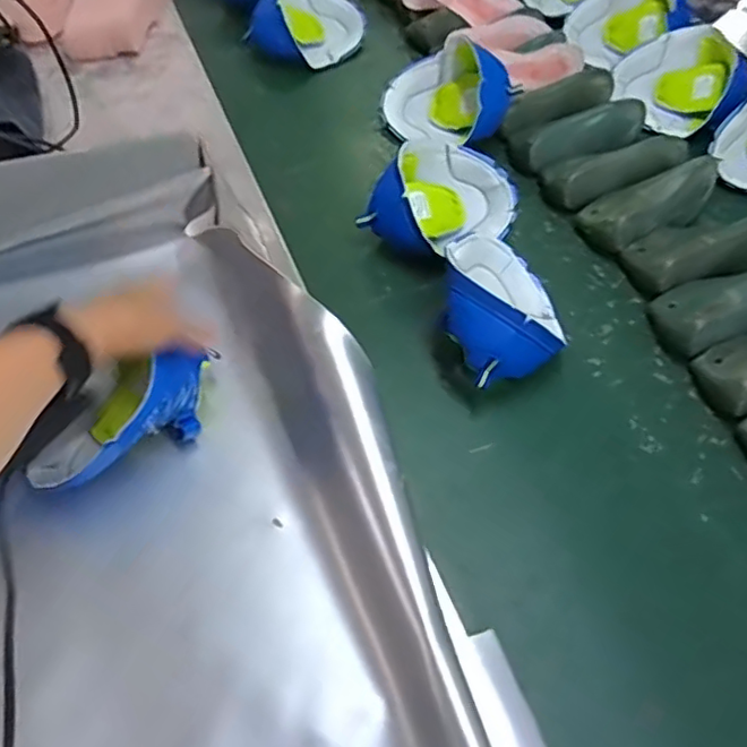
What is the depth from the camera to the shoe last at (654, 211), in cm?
80.2
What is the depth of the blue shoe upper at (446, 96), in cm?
89.2
